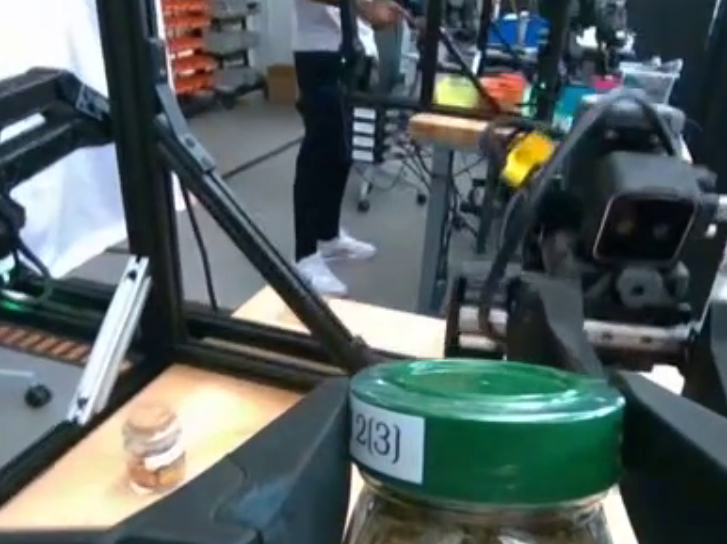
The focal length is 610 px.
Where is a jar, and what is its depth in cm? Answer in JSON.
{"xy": [484, 437], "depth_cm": 8.1}
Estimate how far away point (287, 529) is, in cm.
6.6
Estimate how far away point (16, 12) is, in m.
2.10
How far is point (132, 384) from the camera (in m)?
0.56
